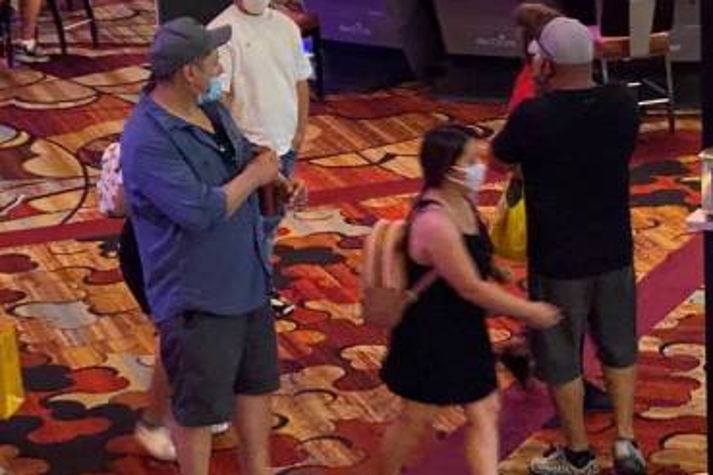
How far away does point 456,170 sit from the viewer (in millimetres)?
5496

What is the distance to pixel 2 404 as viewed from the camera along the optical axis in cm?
668

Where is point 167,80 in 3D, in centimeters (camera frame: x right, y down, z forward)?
(-48, -40, 552)

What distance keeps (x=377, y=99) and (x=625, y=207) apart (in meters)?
5.05

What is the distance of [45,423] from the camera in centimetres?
686

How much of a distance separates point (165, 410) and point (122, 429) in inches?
12.2

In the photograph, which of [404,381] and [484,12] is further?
[484,12]

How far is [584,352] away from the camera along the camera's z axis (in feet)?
23.6

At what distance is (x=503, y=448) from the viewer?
648 centimetres

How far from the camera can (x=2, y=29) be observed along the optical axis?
1220 centimetres

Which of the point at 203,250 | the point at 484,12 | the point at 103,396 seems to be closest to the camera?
the point at 203,250

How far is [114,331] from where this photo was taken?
7.66 meters

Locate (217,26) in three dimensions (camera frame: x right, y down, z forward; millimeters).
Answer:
(-433, -658, 6787)

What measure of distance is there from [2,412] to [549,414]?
1.67 metres

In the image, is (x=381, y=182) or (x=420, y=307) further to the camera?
(x=381, y=182)

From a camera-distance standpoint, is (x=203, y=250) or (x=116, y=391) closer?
(x=203, y=250)

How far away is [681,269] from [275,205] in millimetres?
2004

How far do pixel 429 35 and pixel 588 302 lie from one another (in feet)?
17.1

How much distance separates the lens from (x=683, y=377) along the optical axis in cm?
693

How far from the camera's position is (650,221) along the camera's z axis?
338 inches

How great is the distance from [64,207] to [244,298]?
3.72 meters

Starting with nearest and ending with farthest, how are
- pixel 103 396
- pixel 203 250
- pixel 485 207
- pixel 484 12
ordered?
pixel 203 250
pixel 103 396
pixel 485 207
pixel 484 12

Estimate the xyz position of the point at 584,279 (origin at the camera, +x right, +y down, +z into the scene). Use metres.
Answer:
(0.63, 0.12, 6.02)
